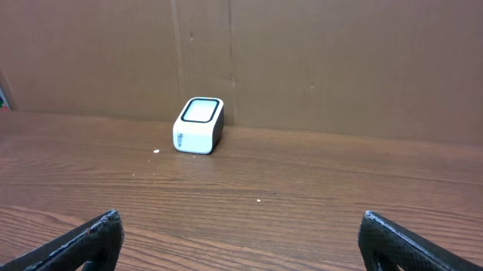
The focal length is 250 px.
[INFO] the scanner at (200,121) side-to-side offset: left by 8.6 cm
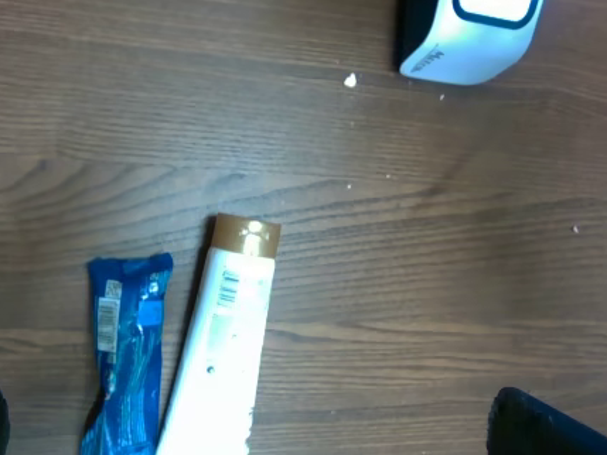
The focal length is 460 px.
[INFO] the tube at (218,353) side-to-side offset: left by 1.7 cm
